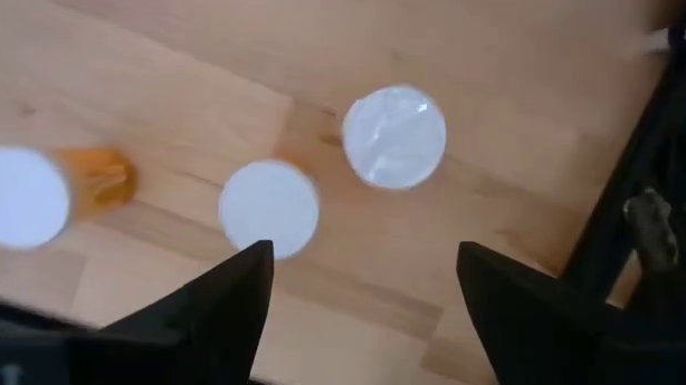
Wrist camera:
The camera sees pixel [47, 288] at a depth of 22.8 centimeters.
Pixel [316, 309] lies at roughly 24.4 centimeters from the camera.
Relative to the camera, pixel [383, 224] sits at a depth of 23.6 centimeters.
Going straight from pixel [316, 309] to pixel [11, 20] covers 24.7 centimeters.
From the look of it, pixel [11, 20] is 19.8 centimeters from the camera.
